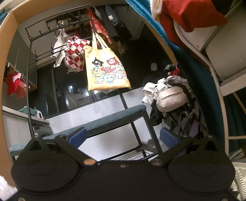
- the shoe rack bench located at (107, 119) distance to camera: 0.46 metres
- distance from camera to the yellow tote located at (106, 69): 0.79 metres
- the spot at pixel (32, 72) distance to camera: 1.81 metres
- nearer item, the spot at pixel (112, 12) vs the spot at pixel (61, 100): The spot at pixel (112, 12)
- distant one of the spot at pixel (131, 133), the spot at pixel (28, 129): The spot at pixel (131, 133)
- the spot at pixel (89, 150) z distance from camera: 1.67 metres
